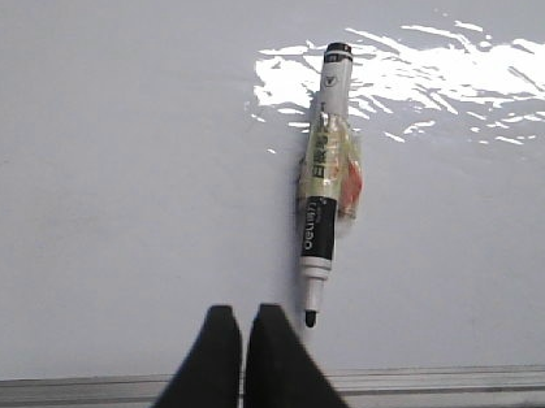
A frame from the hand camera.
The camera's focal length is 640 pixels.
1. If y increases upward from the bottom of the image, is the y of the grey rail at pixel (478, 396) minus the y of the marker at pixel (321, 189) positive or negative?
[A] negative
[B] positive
A
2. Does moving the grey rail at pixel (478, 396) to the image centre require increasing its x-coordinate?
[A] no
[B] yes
A
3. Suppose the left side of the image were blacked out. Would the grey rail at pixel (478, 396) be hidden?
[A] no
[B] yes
A
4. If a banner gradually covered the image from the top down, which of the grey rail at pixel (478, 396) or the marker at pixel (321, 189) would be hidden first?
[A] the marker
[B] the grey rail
A
